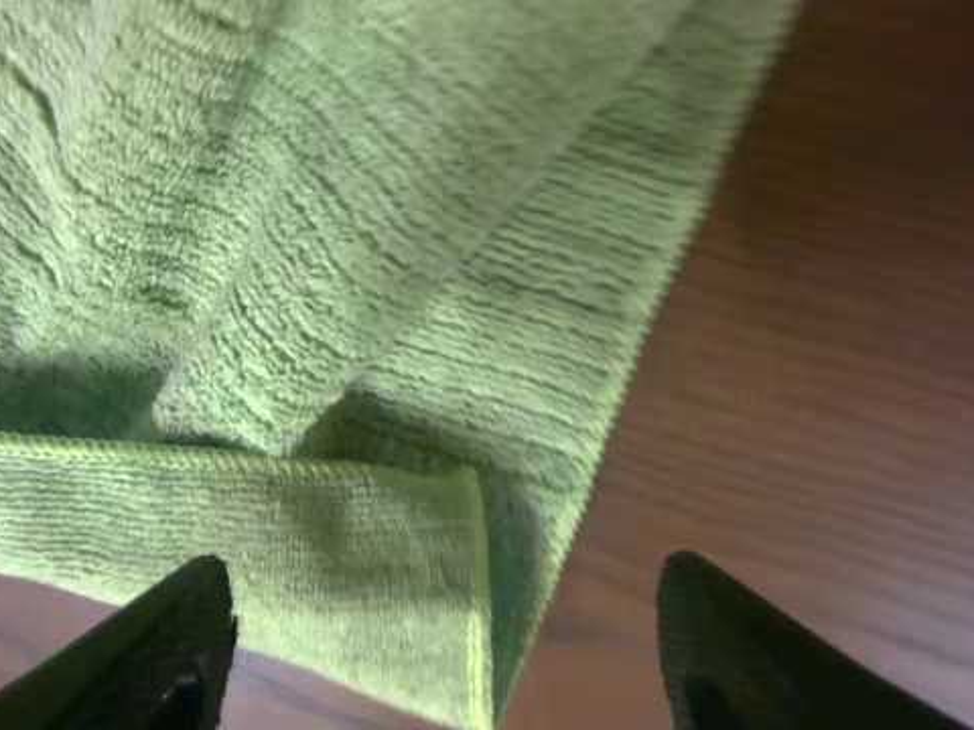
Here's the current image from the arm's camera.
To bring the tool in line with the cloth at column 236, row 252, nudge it left.
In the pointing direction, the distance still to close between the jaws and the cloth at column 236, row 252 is 6.9 cm.
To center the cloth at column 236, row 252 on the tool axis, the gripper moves 4.4 cm left and 3.3 cm up.
